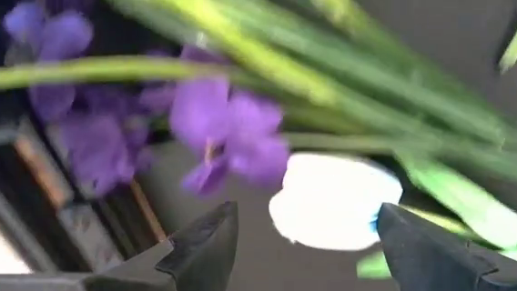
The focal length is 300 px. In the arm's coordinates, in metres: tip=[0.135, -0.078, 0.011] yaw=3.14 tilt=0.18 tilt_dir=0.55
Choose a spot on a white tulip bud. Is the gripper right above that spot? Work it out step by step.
White tulip bud: pixel (330, 202)
Spot straight below the gripper: (312, 217)
Offset right in the image ≈ 0.007 m
Offset up in the image ≈ 0.012 m
Image right, in the arm's axes = (cos(yaw), sin(yaw)) = (cos(3.14), sin(3.14)) = (-1.000, 0.002)
Image up, in the arm's axes = (-sin(yaw), cos(yaw)) = (-0.002, -1.000)
Move = offset right × image right + offset up × image up = 0.007 × (-1.000, 0.002) + 0.012 × (-0.002, -1.000) = (-0.007, -0.012) m
Goal = tip + move = (0.135, -0.078) + (-0.007, -0.012) = (0.128, -0.090) m
Length of the move = √((-0.007)² + (-0.012)²) = 0.014 m
Lined up (within 0.02 m)? 0.014 < 0.02, so yes
